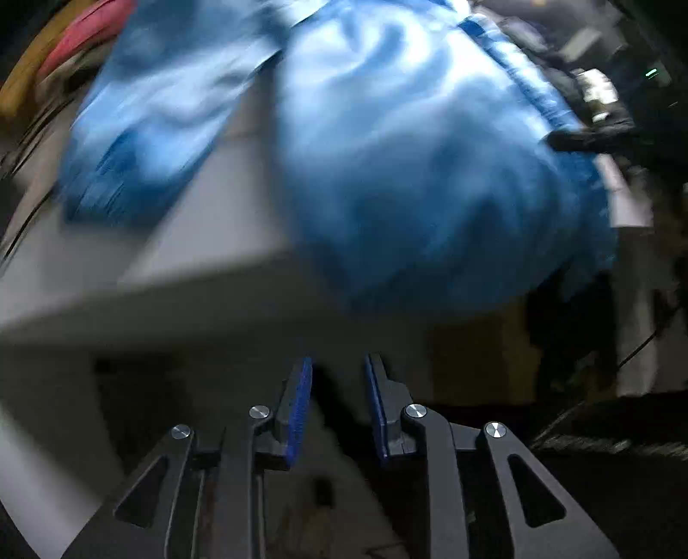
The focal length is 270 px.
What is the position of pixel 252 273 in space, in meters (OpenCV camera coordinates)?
(-0.044, -0.008, 0.126)

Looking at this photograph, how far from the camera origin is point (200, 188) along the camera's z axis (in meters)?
0.12

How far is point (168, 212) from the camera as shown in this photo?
12.0 cm

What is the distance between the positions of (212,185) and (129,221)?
5.7 cm

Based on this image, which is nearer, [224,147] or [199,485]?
[199,485]

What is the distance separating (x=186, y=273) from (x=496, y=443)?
0.474 feet

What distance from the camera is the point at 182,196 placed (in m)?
0.12

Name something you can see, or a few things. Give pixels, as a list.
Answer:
- sleeve (151,129)

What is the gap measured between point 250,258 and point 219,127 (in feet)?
0.31

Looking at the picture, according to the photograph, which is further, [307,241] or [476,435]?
[307,241]

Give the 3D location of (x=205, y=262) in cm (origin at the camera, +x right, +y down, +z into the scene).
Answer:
(-6.7, -1.4, 11.9)

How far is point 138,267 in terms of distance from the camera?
0.365ft

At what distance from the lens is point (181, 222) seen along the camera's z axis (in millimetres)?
120

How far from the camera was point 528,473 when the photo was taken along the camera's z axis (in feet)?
0.13

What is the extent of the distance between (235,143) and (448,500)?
0.18 meters

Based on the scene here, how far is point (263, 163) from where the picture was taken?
135 millimetres

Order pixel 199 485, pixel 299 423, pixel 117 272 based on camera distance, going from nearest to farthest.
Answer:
pixel 199 485 < pixel 299 423 < pixel 117 272

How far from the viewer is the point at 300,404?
80mm
